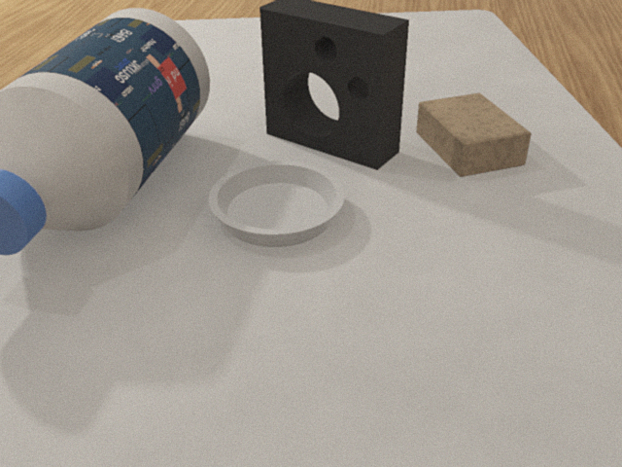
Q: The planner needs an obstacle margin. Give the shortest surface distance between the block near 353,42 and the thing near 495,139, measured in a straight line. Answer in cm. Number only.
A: 1.7
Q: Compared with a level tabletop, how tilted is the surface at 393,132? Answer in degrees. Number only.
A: 90
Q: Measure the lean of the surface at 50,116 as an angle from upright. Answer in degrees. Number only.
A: 48
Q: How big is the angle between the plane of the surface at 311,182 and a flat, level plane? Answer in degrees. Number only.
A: 62
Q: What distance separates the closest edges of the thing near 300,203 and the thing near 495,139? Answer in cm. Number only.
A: 6.3
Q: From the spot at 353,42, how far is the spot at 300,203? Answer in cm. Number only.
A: 7.8
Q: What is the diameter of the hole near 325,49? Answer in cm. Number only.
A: 1.3
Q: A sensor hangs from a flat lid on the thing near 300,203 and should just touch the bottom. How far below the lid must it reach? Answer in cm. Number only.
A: 0.8
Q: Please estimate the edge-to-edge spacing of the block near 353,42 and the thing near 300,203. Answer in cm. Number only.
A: 2.8
